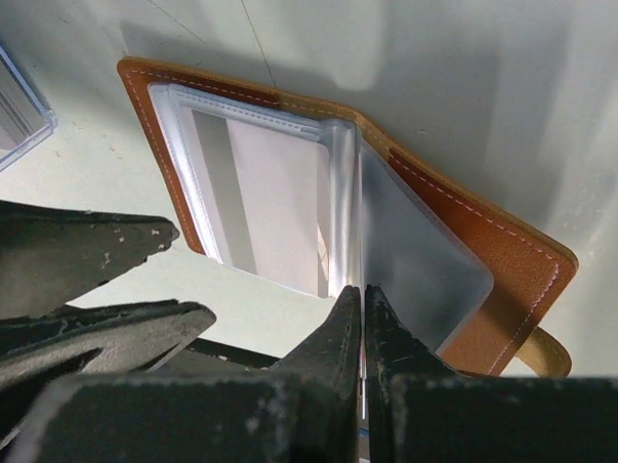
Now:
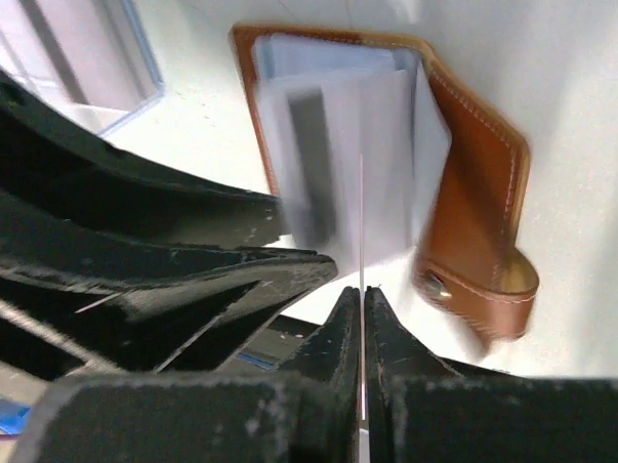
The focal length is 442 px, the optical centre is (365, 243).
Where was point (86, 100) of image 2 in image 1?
out of view
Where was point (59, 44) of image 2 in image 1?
out of view
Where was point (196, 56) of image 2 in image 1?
[80, 80]
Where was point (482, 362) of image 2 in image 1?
hidden
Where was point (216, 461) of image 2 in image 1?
on the gripper
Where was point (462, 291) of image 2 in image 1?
hidden
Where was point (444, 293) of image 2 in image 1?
hidden
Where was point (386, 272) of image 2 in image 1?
hidden
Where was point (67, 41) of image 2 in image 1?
out of view
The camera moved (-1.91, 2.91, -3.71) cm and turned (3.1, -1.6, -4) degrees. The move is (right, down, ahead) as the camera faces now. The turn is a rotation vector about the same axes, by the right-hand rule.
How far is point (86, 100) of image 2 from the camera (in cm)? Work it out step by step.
In image 1: out of view, so can't triangulate
Depth ~ 23.4 cm
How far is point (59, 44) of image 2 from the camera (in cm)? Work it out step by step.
In image 1: out of view, so can't triangulate
Depth ~ 21.8 cm
